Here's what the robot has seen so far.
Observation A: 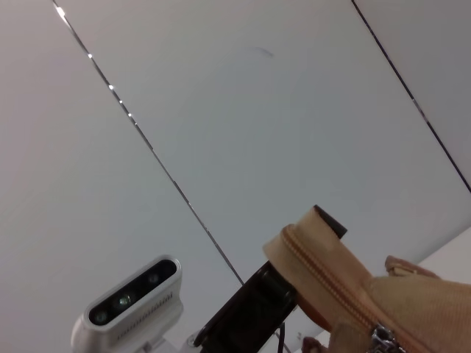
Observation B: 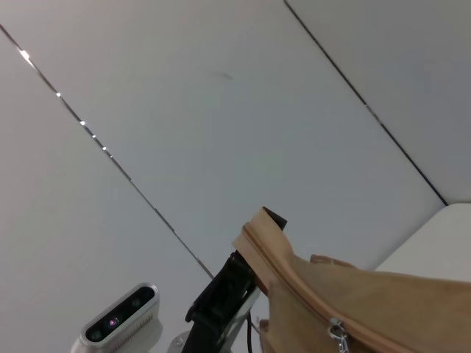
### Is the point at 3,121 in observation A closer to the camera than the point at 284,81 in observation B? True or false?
true

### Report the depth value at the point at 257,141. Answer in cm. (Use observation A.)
about 70.8 centimetres

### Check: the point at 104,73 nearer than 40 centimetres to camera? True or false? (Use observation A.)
false

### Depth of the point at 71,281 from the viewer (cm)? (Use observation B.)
about 71.2 centimetres

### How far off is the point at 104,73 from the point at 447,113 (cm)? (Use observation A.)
about 53.6 centimetres

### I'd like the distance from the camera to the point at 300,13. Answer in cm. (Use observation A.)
about 70.8 centimetres

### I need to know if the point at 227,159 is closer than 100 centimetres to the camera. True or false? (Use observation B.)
true

